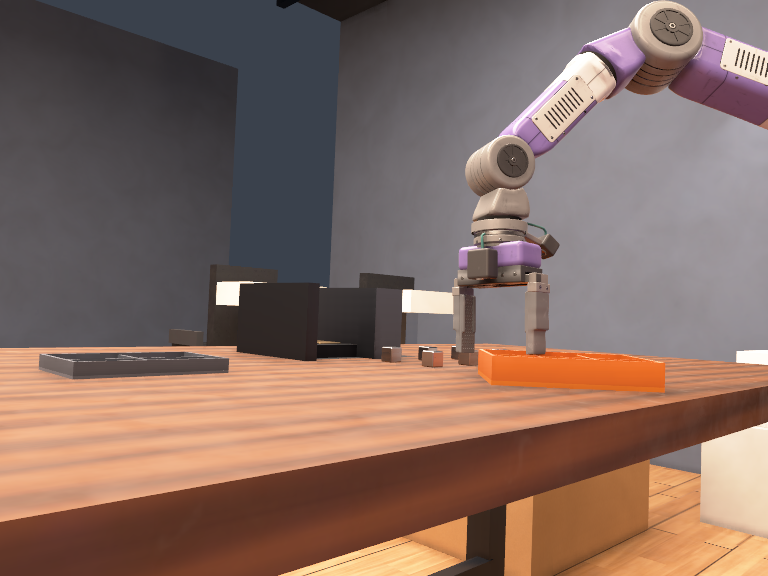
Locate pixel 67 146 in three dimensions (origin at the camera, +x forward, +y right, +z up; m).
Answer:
(6.331, -3.152, 1.409)

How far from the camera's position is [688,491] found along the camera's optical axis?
3140 mm

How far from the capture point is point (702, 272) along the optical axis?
3.563 meters

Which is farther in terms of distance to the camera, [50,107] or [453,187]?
[50,107]

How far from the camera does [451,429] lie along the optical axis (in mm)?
400

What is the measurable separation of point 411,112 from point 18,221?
3.858 m

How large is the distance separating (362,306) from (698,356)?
3.136 metres

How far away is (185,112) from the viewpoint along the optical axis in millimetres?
7211

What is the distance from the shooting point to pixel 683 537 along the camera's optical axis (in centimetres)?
245.8

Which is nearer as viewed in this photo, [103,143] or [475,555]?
[475,555]

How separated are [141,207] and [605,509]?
5939mm

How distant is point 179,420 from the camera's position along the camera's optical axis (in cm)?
39.5

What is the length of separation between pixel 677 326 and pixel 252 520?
3.798 meters

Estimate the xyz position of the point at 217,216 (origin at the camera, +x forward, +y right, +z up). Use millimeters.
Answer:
(7492, -1962, 842)

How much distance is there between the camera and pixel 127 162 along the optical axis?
6750 millimetres

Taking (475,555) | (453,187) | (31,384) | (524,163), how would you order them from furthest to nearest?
(453,187)
(475,555)
(524,163)
(31,384)

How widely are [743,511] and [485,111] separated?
3169 millimetres

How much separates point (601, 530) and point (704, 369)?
4.771 ft

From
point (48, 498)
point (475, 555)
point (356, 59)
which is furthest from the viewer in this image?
point (356, 59)

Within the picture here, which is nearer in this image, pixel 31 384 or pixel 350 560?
pixel 31 384

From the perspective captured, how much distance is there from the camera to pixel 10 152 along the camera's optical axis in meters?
5.979

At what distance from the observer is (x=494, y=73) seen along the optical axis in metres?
4.678

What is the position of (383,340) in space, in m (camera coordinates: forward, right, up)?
(0.993, -0.001, -0.082)
